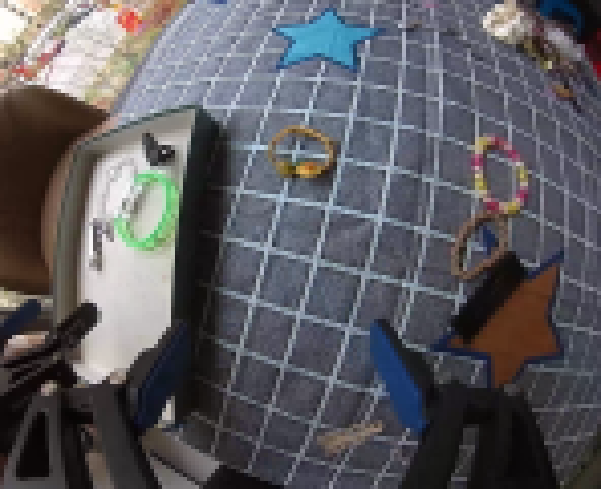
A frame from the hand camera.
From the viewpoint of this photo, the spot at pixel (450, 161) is 19.2cm away.
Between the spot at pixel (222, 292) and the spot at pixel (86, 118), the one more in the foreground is the spot at pixel (222, 292).
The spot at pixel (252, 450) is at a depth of 18.8cm.
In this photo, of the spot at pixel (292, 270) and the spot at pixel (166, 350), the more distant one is the spot at pixel (292, 270).
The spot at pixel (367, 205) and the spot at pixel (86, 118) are 68.9cm apart.
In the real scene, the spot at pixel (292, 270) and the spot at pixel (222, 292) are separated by 6.3cm, point to point.
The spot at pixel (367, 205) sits 20.1cm from the camera.
